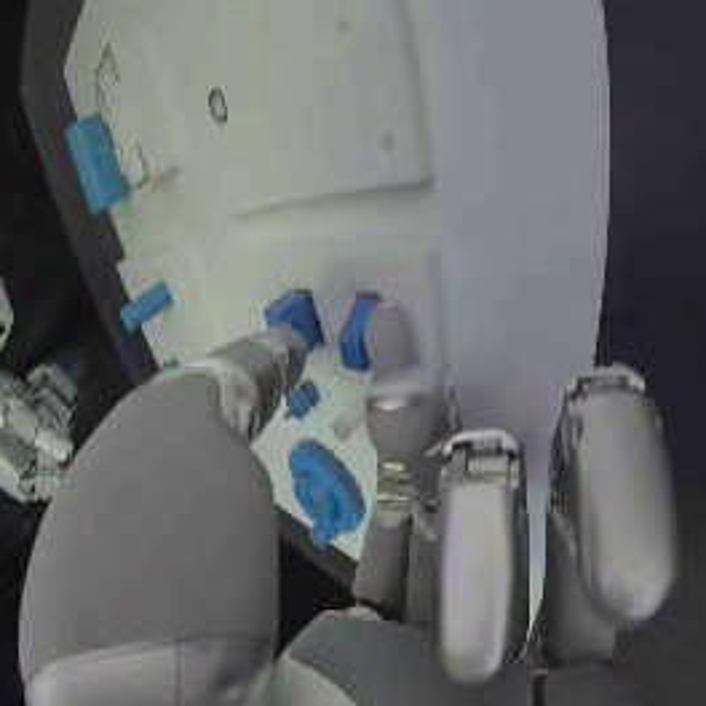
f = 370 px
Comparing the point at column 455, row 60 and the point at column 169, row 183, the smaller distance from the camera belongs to the point at column 455, row 60.
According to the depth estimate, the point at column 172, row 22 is 5.1 in from the camera.
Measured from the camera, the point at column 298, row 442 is 9.2 in away.
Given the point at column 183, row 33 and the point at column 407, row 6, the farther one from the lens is the point at column 183, row 33.
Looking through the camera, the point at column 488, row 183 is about 3.8 in away.
